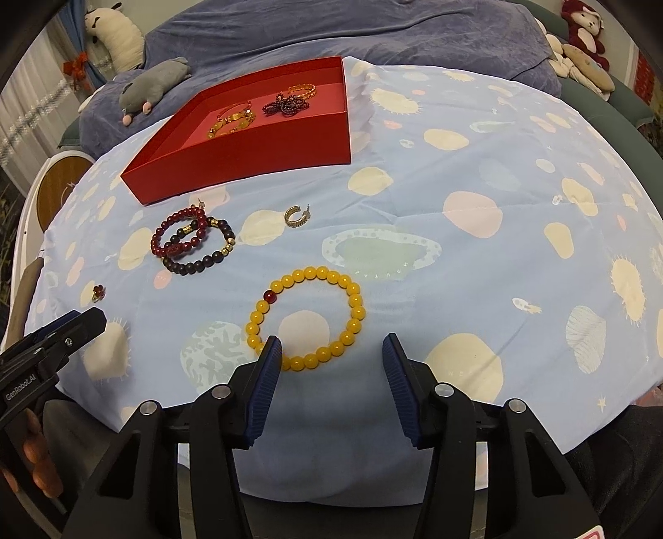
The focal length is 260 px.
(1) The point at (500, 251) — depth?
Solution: Maybe 14.3 centimetres.
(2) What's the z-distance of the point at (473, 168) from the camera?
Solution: The depth is 18.4 centimetres.
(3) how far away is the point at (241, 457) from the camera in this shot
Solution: Somewhere near 10.6 centimetres.
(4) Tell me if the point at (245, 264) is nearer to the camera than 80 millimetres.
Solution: No
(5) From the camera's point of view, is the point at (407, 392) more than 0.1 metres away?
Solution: No
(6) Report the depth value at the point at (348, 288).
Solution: Depth: 14.5 centimetres.
